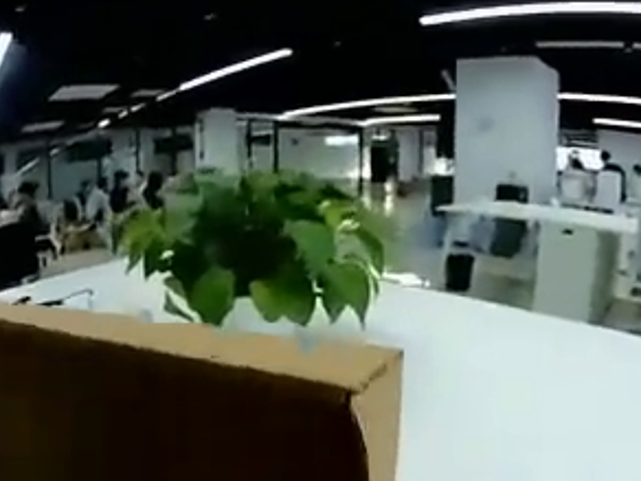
<question>Guess how far the surface at (484, 113) is from the lens. Answer in meters.</question>
<answer>5.23 meters</answer>
<question>Which is the more faraway one, the surface at (536, 93) or the surface at (440, 266)?</question>
<answer>the surface at (536, 93)</answer>
<question>Compute the depth of the surface at (556, 73) in camera coordinates. Answer in meters.</question>
<answer>5.12 meters</answer>
<question>I want the one farther from the camera, the surface at (558, 80) or the surface at (481, 352).</question>
<answer>the surface at (558, 80)</answer>
<question>From this vantage point, how far off is the surface at (530, 185) (meters)?</question>
<answer>4.99 meters</answer>
<question>Could you work out the distance between the surface at (440, 266) and the surface at (556, 73) (meters)?</question>
<answer>3.17 meters</answer>
<question>how far the surface at (536, 93) from the surface at (558, 80)
Answer in meters.</question>
<answer>0.69 meters</answer>
